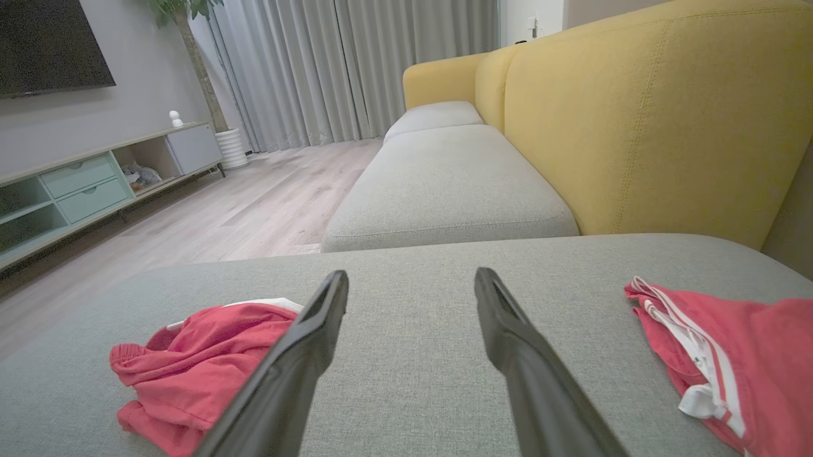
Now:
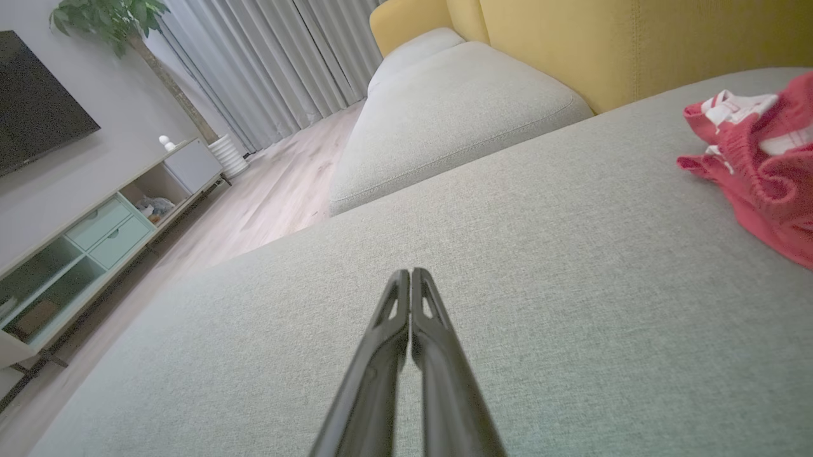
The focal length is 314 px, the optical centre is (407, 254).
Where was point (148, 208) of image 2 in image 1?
[134, 175]
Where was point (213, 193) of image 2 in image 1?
[203, 178]
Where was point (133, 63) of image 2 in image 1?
[170, 36]
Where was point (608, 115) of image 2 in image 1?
[589, 240]
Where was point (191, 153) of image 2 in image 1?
[196, 135]
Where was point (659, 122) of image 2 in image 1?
[628, 263]
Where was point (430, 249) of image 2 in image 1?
[419, 319]
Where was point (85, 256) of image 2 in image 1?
[52, 204]
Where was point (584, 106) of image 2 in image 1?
[571, 221]
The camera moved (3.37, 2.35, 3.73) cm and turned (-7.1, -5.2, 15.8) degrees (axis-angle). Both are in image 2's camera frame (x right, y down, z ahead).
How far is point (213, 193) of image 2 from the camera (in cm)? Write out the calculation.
Match in image 1: (203, 178)
Lens distortion: small
Corrected for the turn = (203, 178) rotated by (7.1, 5.2, -15.8) degrees = (219, 195)
Disparity in x = 219 - 213 = 6 px, too small to triangulate
Depth: about 305.0 cm
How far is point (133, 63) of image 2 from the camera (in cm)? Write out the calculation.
Match in image 1: (170, 36)
Lens distortion: too large to triangulate
Depth: about 265.5 cm
